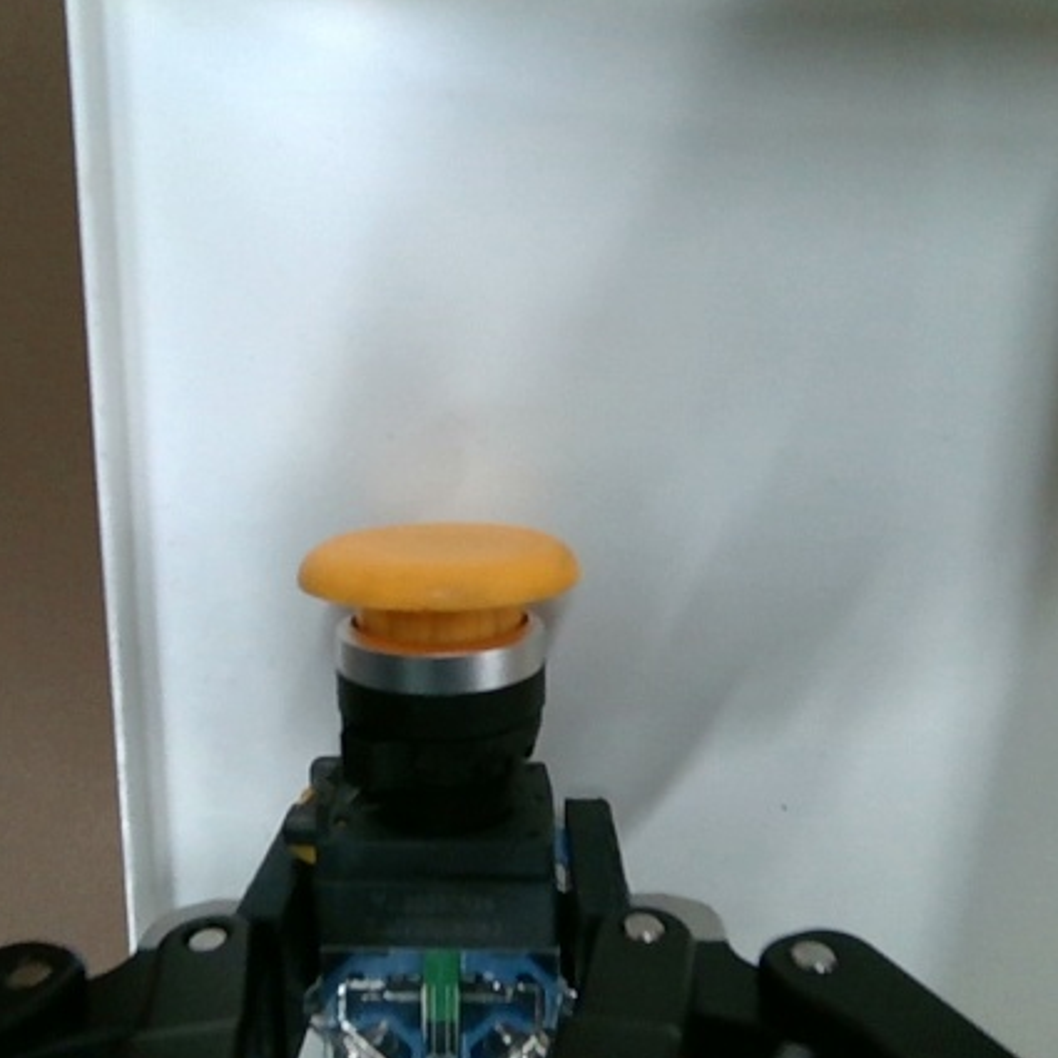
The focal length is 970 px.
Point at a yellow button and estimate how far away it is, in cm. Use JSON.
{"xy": [431, 588], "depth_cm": 13.8}
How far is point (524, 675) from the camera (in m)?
0.142
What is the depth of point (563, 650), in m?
0.190
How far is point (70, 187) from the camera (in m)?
0.176
